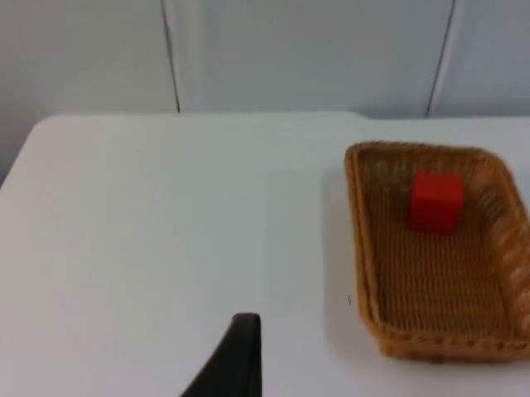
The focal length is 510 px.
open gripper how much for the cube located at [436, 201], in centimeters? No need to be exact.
Somewhere near 5 cm.
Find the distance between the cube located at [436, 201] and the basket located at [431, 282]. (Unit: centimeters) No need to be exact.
They're about 9 cm apart.
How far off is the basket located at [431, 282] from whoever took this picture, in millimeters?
Close to 537 mm.
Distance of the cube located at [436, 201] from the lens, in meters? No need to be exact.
Maybe 0.56 m.
